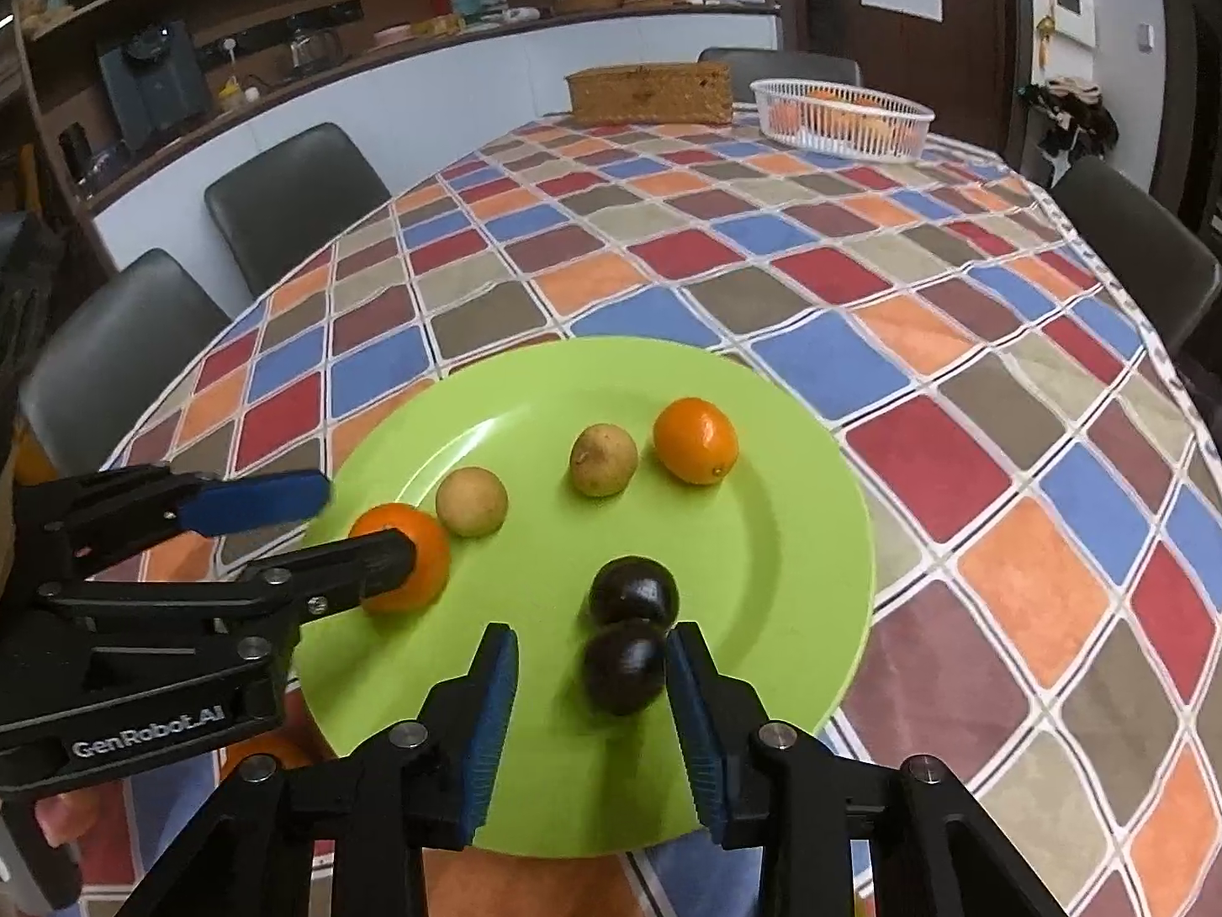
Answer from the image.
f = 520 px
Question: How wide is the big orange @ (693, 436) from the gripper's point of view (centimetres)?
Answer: 3.3

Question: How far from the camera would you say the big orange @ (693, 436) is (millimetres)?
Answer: 186

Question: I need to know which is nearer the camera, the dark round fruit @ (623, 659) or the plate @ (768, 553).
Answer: dark round fruit

